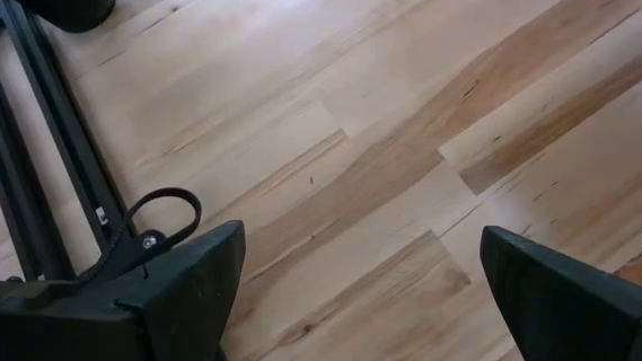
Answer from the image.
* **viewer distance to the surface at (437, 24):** 302 millimeters
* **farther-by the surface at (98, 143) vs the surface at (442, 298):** 75 millimeters
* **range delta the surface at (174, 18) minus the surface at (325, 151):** 61 millimeters
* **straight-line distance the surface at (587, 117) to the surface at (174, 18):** 359 millimeters
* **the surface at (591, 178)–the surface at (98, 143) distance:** 385 millimeters
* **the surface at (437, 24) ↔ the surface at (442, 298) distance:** 219 millimeters
